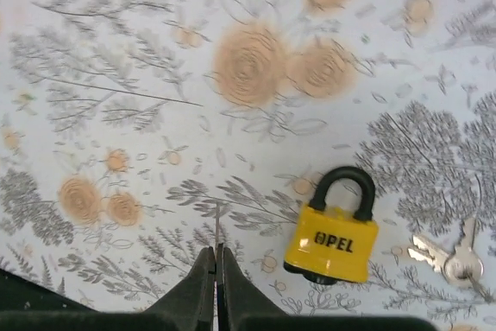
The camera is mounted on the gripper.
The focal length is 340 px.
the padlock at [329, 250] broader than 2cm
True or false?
True.
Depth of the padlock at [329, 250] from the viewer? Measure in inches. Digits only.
7.5
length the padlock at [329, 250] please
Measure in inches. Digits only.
2.8
